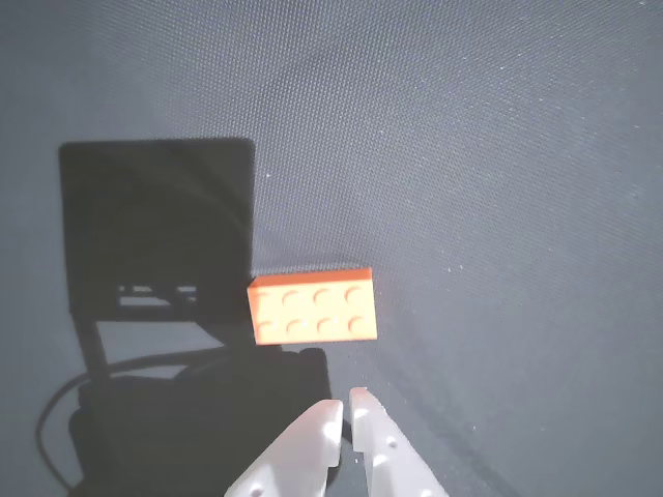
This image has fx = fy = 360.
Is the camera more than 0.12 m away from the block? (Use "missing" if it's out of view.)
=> no
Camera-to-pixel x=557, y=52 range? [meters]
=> approx. 0.077 m
